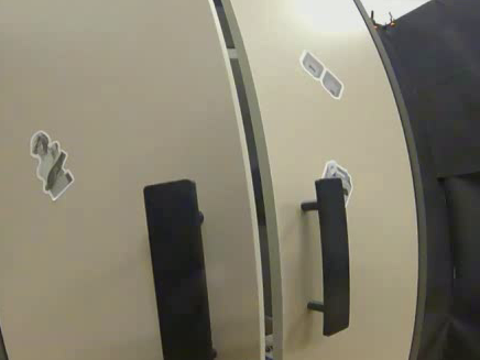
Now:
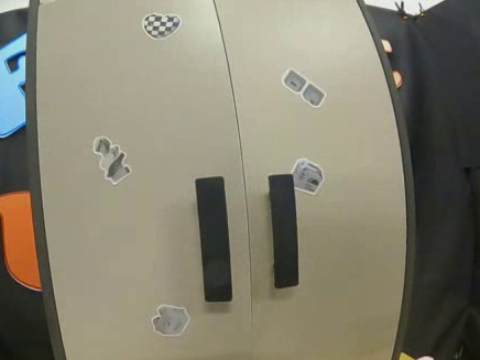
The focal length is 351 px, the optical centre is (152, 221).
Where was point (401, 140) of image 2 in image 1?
[408, 141]
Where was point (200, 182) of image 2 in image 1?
moved
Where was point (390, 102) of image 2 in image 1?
[394, 101]
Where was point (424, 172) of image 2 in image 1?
hidden
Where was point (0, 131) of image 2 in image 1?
out of view
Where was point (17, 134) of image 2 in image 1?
out of view
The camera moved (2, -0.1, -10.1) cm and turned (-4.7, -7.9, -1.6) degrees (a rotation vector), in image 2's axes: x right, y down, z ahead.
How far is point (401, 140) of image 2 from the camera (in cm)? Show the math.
Match in image 1: (408, 141)
Lens distortion: too large to triangulate
Depth ≈ 38.4 cm
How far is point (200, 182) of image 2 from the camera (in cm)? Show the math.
Match in image 1: it moved, so can't triangulate
Depth ≈ 34.9 cm
